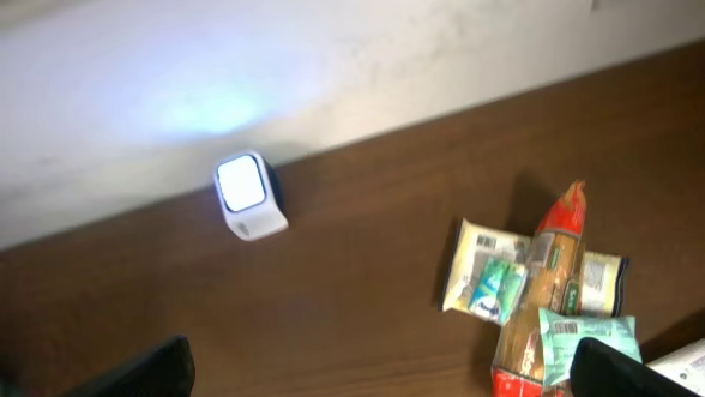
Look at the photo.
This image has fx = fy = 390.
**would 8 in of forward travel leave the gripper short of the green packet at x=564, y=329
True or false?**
True

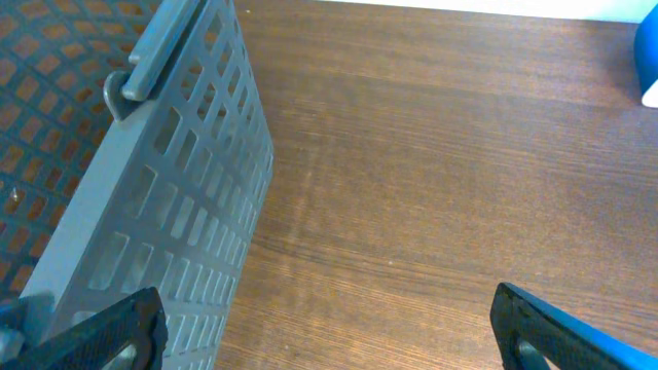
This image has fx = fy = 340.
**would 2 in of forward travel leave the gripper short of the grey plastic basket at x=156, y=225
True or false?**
True

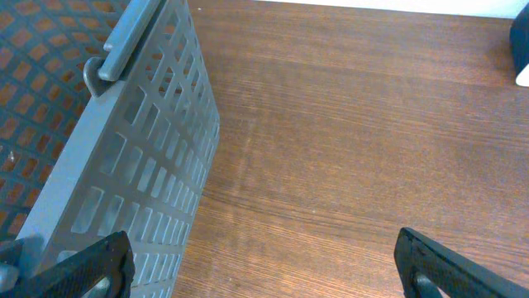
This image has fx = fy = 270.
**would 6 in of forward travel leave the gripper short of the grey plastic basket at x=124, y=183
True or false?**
False

